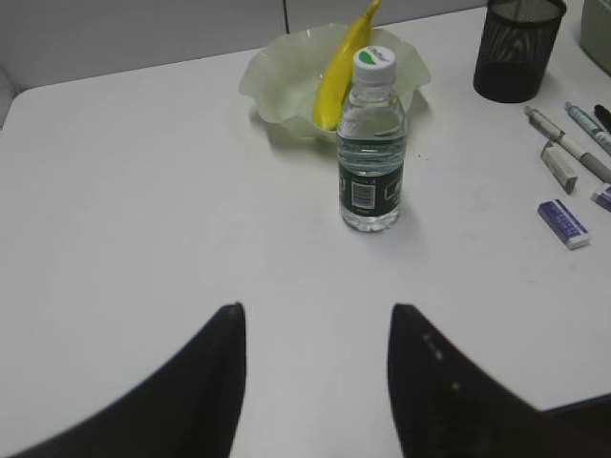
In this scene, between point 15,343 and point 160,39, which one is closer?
point 15,343

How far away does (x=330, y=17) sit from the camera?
692mm

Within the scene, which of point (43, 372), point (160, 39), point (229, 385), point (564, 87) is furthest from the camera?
point (160, 39)

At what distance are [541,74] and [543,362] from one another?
0.34m

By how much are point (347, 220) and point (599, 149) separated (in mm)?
288

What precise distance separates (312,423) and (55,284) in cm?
27.0

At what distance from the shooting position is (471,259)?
422 millimetres

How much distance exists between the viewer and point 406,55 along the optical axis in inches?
22.33

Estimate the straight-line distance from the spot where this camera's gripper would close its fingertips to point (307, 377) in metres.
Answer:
0.26

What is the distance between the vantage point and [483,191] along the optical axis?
1.559ft

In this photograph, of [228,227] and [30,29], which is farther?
[30,29]

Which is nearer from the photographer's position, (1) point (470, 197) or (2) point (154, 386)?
(2) point (154, 386)

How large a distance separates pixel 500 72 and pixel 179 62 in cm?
43.7

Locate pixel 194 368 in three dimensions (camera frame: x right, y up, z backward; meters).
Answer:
(-0.020, -0.029, -0.085)

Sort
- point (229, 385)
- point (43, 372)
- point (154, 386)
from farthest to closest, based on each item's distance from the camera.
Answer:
1. point (43, 372)
2. point (229, 385)
3. point (154, 386)

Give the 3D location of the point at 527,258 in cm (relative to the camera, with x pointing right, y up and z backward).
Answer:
(19.5, -4.2, -41.8)

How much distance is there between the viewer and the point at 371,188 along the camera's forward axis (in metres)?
0.40

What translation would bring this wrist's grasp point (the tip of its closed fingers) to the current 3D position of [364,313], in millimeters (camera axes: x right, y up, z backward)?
(46, -51, -274)

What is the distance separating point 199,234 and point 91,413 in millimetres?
178

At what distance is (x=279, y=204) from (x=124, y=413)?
1.363 feet

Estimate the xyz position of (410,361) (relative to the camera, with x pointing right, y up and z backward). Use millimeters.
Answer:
(21, -31, -97)

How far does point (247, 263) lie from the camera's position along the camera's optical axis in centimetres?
43.8

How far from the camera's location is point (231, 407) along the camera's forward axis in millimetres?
103

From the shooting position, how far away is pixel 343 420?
0.34 m

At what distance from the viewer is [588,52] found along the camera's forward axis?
0.62 metres

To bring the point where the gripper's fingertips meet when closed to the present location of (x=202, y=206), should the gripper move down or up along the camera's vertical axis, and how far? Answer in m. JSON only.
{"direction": "up", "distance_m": 0.039}

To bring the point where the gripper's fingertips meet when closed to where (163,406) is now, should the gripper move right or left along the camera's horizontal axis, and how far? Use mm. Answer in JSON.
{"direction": "left", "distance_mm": 25}
